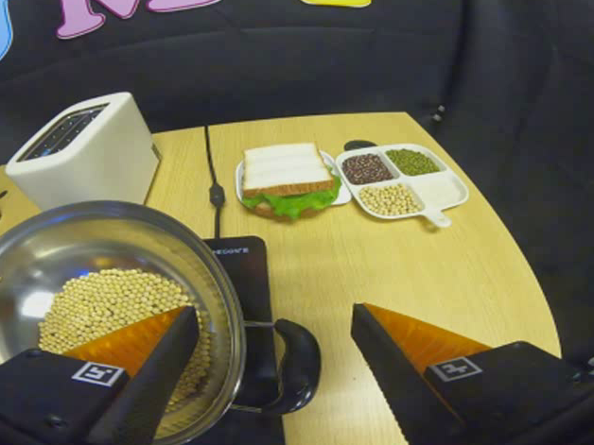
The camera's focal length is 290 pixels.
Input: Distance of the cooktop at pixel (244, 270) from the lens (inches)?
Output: 9.8 in
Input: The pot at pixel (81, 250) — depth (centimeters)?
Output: 18.8 cm
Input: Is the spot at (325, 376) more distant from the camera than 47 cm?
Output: no
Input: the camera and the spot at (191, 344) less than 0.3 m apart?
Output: yes
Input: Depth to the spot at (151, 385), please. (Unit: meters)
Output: 0.071 m
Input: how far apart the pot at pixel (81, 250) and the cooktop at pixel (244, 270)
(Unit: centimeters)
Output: 14.8 cm
